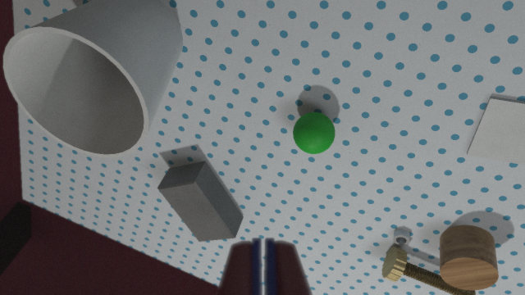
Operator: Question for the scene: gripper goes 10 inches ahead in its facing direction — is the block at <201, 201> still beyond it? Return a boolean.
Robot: false
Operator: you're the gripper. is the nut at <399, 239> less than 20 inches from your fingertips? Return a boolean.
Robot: true
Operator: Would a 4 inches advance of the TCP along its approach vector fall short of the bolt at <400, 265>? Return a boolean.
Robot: true
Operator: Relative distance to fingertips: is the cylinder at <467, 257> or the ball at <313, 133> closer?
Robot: the ball
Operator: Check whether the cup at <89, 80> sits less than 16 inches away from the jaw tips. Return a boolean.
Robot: true
